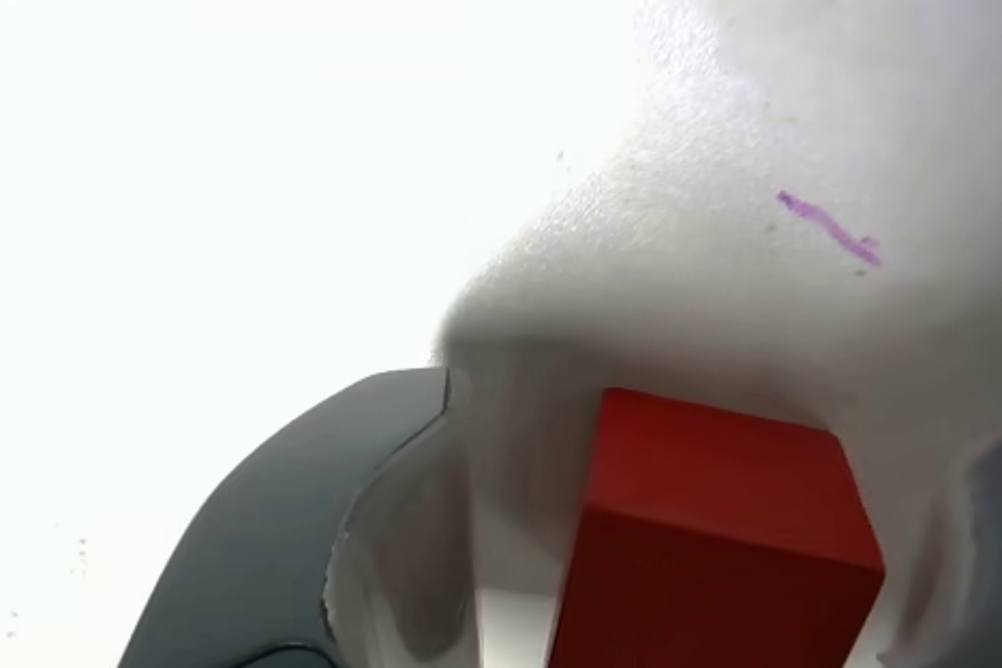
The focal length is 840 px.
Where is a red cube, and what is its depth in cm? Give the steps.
Location: (724, 581)
Edges: (576, 544), (870, 605)
Size in the image = √((870 − 576)² + (605 − 544)²) = 300 px
Physical size ≈ 4.0 cm
Distance = focal length × physical size / size in the image = 840 × 4.0 / 300 = 11.2 cm
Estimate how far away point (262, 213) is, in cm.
14.5
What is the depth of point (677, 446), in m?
0.13
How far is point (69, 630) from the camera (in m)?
0.21
